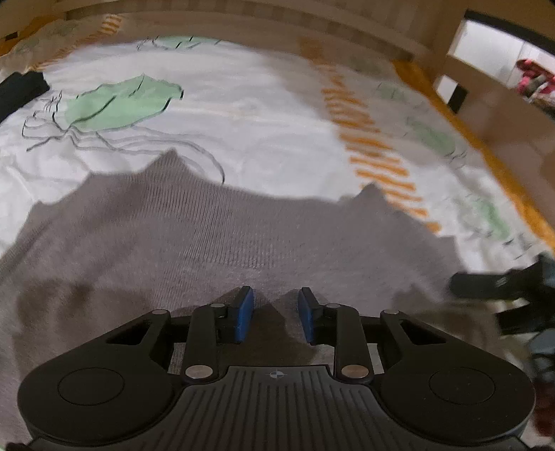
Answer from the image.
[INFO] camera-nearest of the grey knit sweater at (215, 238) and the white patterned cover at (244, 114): The grey knit sweater.
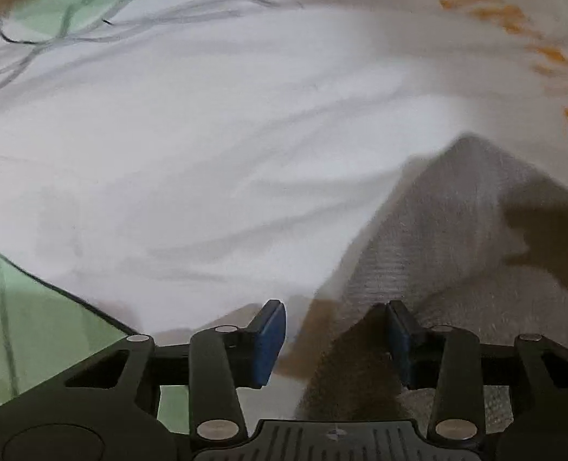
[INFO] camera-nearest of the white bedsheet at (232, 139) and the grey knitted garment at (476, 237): The grey knitted garment.
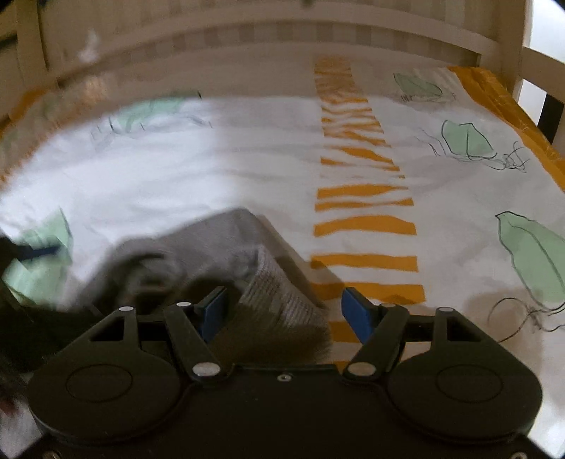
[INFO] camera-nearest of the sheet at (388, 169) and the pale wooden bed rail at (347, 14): The sheet.
